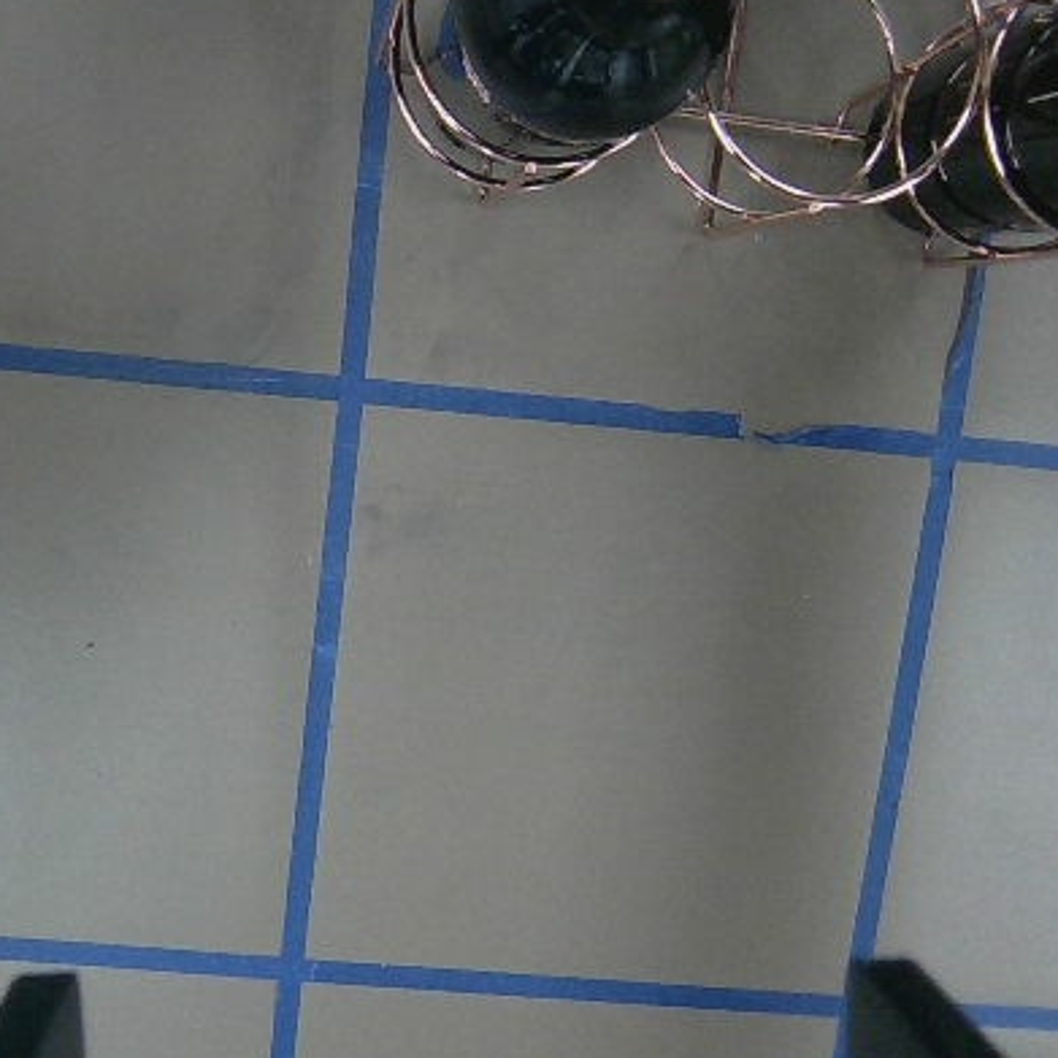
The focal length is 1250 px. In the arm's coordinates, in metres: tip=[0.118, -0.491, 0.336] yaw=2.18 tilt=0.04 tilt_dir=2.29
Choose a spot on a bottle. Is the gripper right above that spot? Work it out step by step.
Bottle: at (593, 1)
Where the gripper would land: (364, 603)
Error right in the picture: about 0.047 m
Error up in the picture: about 0.165 m
Picture right, in the arm's axes = (cos(yaw), sin(yaw)) = (cos(2.18), sin(2.18)) = (-0.572, 0.820)
Picture up, in the arm's axes = (-sin(yaw), cos(yaw)) = (-0.820, -0.572)
Move = error right * picture right + error up * picture up = 0.047 * (-0.572, 0.820) + 0.165 * (-0.820, -0.572) = (-0.162, -0.056) m
New position = tip + move = (0.118, -0.491) + (-0.162, -0.056) = (-0.044, -0.547) m
Distance to move = sqrt((-0.162)^2 + (-0.056)^2) = 0.171 m
Lined up (within 0.02 m)? 0.171 >= 0.02, so no
